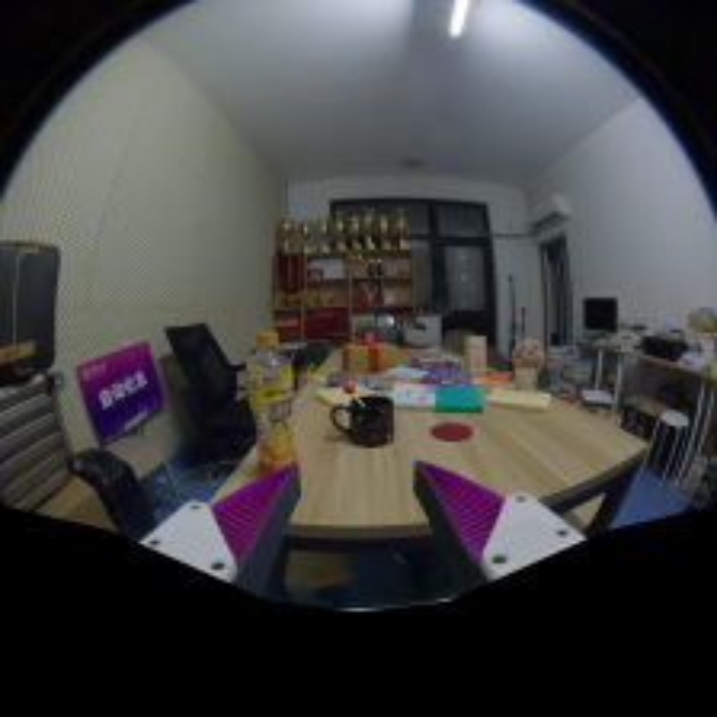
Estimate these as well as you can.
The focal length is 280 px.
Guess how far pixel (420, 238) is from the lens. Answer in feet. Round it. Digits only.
11
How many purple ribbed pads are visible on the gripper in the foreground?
Two pads
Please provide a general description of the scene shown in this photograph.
The photograph shows a wide-angle view of an office-like room in which a light wooden table holds a bottle, a mug, papers and assorted other items. Shelves topped with a row of trophies stand against the far wall, and a cluttered desk with a monitor is on the right. A gripper is visible in the foreground.
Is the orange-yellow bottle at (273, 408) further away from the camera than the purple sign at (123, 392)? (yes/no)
no
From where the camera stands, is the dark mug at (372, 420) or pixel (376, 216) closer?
dark mug at (372, 420)
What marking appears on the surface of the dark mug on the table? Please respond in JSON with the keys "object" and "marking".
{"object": "dark mug", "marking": "small coloured spots"}
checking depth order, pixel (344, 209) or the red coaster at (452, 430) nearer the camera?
red coaster at (452, 430)
